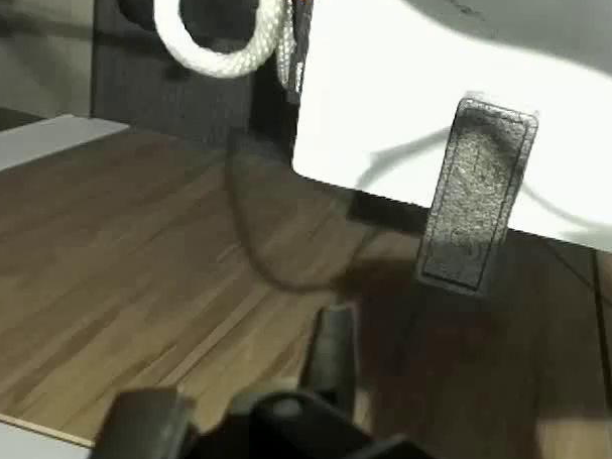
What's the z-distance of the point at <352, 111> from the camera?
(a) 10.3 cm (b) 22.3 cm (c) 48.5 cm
(c) 48.5 cm
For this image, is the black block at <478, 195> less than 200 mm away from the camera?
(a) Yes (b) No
(b) No
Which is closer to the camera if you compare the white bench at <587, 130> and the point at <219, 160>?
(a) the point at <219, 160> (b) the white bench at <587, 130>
(b) the white bench at <587, 130>
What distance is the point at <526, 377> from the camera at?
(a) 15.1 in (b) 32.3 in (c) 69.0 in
(b) 32.3 in
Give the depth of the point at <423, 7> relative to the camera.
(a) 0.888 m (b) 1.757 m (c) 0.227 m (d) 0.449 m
(d) 0.449 m
